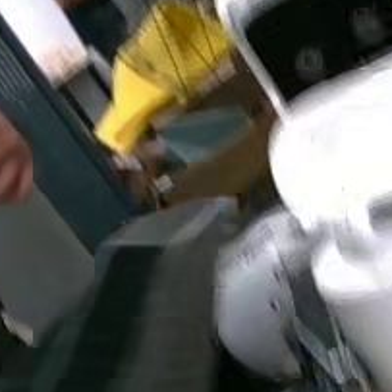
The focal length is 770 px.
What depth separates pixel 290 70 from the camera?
0.656 ft

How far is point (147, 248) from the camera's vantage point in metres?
0.092

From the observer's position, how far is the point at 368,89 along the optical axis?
12.4cm

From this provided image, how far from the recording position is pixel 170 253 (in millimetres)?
92

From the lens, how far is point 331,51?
0.197 meters

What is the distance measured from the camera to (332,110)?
12.4 cm
